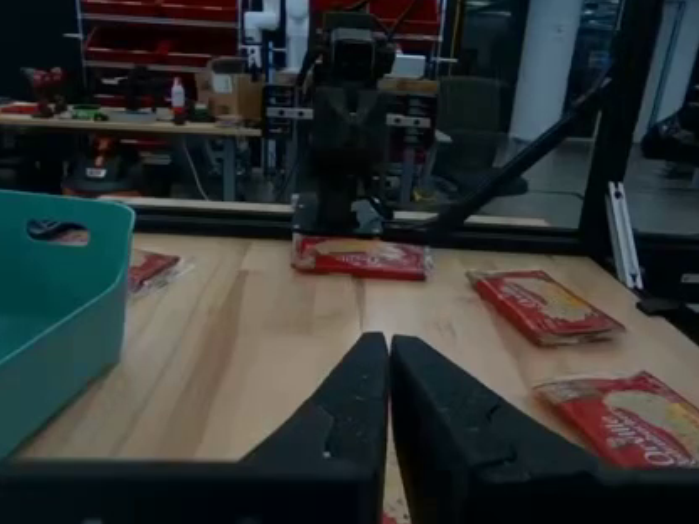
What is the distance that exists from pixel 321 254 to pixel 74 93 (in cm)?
352.6

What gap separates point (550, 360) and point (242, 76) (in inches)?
122.93

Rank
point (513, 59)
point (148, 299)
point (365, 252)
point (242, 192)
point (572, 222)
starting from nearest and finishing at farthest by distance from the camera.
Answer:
point (148, 299)
point (365, 252)
point (572, 222)
point (242, 192)
point (513, 59)

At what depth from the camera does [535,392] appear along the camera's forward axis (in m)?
0.437

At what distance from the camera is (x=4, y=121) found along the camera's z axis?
2.951m

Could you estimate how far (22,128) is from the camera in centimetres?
304.3

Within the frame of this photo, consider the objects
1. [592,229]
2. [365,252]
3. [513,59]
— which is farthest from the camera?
[513,59]

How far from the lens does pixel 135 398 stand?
39.8 centimetres

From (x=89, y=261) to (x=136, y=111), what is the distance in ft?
10.688

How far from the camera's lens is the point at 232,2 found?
3.621 m

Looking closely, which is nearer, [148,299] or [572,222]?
[148,299]

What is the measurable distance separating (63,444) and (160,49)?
370.3 centimetres

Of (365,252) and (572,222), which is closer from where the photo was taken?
(365,252)

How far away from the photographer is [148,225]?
75.6 cm

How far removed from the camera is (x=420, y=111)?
59.4 centimetres

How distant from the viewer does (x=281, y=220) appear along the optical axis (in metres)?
0.796

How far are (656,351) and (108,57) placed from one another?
12.667 ft

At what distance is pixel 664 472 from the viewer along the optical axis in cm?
3.6

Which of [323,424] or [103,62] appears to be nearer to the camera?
[323,424]

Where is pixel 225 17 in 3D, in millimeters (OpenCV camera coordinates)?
(-817, -1618, 3595)

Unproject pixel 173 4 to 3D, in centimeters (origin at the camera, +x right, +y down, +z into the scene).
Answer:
(-116.0, -170.4, 358.2)

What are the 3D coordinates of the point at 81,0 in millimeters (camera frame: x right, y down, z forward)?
(-1744, -1701, 3515)

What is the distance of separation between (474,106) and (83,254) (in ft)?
12.102
